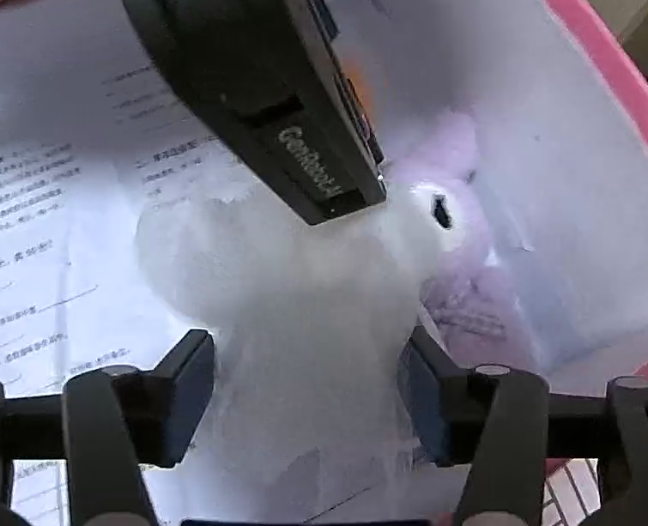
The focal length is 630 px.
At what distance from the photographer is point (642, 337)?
17.2 cm

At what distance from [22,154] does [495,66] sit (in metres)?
0.179

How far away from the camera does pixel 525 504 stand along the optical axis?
64mm

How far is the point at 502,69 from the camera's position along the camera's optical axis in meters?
0.208

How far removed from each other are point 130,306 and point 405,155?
0.366 feet

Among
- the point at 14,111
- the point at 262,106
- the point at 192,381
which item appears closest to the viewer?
the point at 262,106

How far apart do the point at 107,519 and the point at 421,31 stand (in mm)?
223

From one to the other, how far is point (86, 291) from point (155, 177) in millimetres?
52

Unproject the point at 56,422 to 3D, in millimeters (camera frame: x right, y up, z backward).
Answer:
(-38, -24, -84)

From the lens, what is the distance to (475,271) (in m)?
0.218

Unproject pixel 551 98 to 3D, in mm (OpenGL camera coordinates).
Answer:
(74, 52, -193)

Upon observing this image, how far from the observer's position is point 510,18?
19.5 cm

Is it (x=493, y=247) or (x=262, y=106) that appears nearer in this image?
(x=262, y=106)

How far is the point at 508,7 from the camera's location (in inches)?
7.60

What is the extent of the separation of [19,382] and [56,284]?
3.8 centimetres

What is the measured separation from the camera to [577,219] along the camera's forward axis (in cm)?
20.2

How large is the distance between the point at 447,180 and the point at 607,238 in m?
0.060

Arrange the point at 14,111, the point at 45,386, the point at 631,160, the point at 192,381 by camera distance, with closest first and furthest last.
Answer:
the point at 192,381 < the point at 631,160 < the point at 45,386 < the point at 14,111

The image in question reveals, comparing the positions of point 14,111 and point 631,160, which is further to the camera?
point 14,111

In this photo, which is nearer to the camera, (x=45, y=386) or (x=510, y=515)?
(x=510, y=515)

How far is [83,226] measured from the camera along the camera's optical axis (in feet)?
0.730

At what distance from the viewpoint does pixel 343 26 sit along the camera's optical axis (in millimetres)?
271

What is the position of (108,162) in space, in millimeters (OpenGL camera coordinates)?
(-82, 37, -233)
